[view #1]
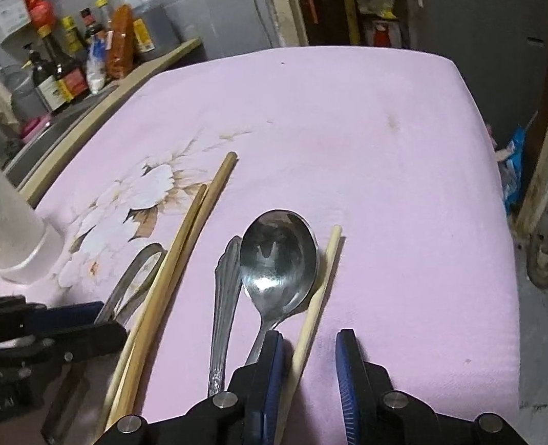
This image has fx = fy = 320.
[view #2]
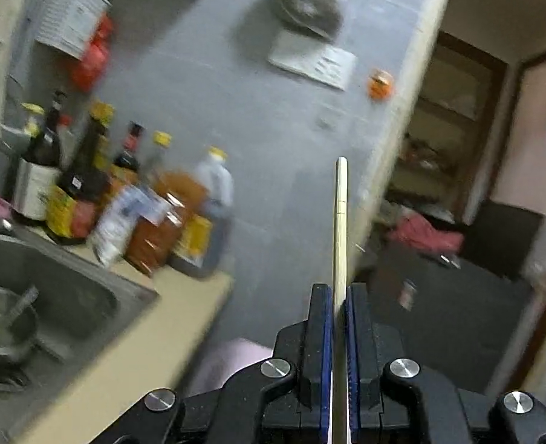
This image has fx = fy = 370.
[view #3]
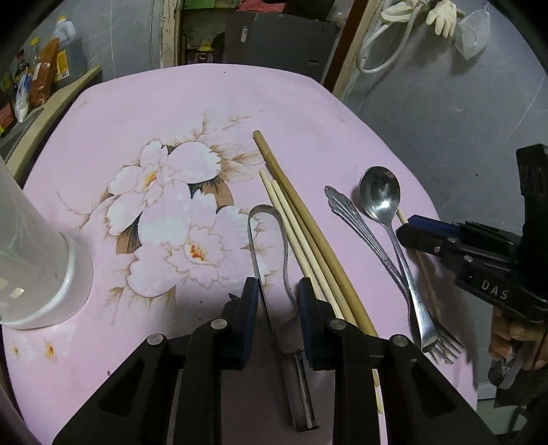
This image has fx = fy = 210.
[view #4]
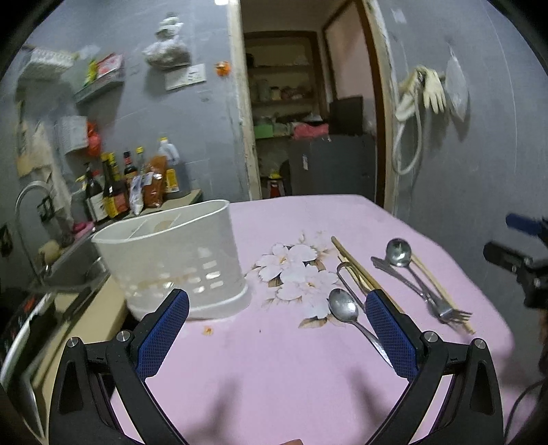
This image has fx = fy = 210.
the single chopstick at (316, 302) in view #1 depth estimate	0.13m
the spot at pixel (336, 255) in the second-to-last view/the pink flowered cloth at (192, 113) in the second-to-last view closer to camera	the spot at pixel (336, 255) in the second-to-last view
